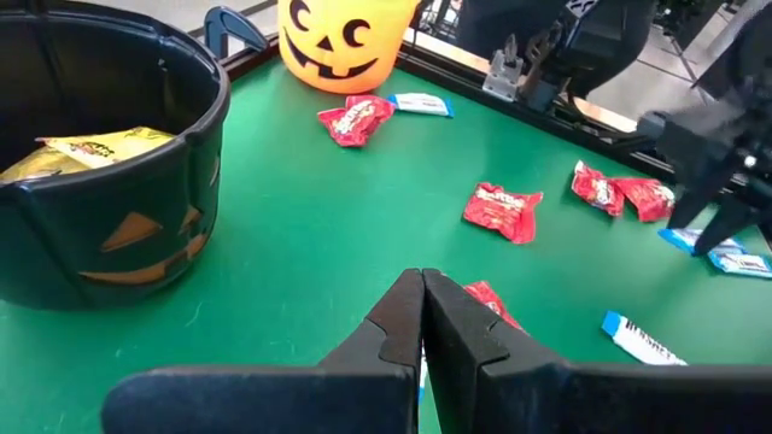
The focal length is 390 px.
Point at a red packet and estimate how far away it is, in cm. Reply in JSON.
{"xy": [499, 210], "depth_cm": 41.1}
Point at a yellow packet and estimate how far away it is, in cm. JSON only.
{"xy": [100, 150], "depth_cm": 24.5}
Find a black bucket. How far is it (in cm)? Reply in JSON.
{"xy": [105, 72], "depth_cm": 27.8}
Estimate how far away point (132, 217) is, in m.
0.19
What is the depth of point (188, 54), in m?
0.26
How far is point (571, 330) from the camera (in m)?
0.34
